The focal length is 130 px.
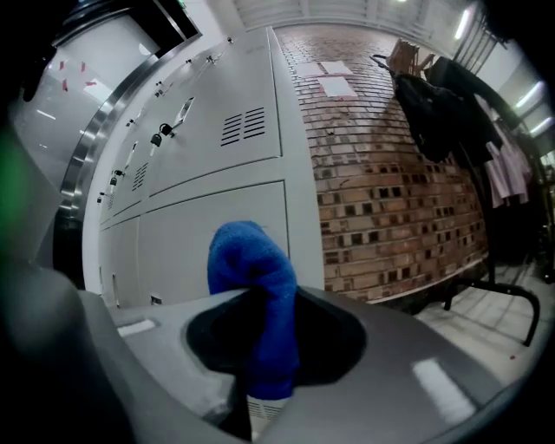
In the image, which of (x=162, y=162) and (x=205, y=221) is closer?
(x=205, y=221)

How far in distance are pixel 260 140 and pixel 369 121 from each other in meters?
0.829

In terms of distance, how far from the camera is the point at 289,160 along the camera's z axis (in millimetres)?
136

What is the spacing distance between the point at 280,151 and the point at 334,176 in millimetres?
500

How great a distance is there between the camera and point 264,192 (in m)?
0.135

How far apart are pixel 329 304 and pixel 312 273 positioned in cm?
4.6

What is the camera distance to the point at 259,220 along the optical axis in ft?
0.432

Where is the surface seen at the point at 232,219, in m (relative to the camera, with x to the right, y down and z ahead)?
(-0.051, -0.001, 0.138)

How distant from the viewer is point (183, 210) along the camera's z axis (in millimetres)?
159

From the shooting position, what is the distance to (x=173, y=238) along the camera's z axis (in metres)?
0.156

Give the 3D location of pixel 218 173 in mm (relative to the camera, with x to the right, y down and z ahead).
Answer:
(-77, -60, 154)

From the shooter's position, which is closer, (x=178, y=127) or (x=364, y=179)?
(x=178, y=127)

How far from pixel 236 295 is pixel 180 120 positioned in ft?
1.213

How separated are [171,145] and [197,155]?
0.112 meters

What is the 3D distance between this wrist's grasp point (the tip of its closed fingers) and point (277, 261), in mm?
32

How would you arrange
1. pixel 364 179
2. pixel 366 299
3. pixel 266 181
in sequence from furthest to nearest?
pixel 364 179, pixel 366 299, pixel 266 181

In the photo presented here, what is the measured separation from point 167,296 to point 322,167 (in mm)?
673

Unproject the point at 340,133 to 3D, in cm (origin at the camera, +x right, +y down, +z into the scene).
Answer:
(32.5, -45.9, 58.3)

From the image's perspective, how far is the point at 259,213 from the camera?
0.133m

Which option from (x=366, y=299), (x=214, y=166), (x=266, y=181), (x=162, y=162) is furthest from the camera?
(x=366, y=299)

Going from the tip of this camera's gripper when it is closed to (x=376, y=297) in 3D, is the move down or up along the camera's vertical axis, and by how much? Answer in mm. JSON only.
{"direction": "down", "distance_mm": 278}

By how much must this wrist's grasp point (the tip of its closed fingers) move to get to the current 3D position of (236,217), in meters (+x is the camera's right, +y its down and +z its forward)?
(-0.039, -0.056, 0.032)

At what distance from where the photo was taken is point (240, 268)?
88mm

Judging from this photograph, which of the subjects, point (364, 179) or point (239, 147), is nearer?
point (239, 147)

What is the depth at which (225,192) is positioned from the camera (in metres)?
0.147

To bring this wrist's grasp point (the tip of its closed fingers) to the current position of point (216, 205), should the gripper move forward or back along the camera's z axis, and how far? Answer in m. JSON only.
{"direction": "forward", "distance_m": 0.040}

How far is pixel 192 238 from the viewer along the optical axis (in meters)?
0.148
